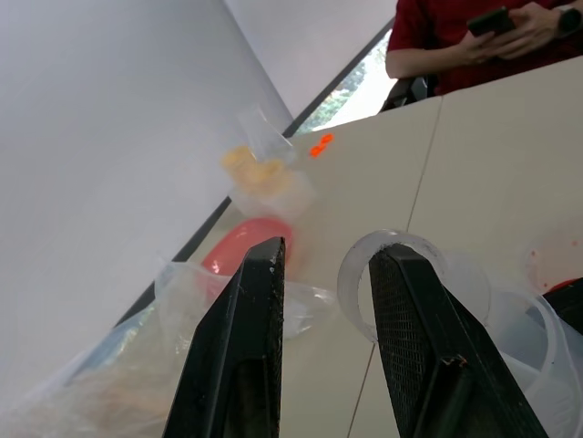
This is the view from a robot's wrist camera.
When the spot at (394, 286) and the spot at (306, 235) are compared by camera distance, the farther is the spot at (306, 235).
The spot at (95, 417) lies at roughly 0.340 metres from the camera.
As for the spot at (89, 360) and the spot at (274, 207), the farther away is the spot at (274, 207).
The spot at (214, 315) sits 0.069 metres from the camera.
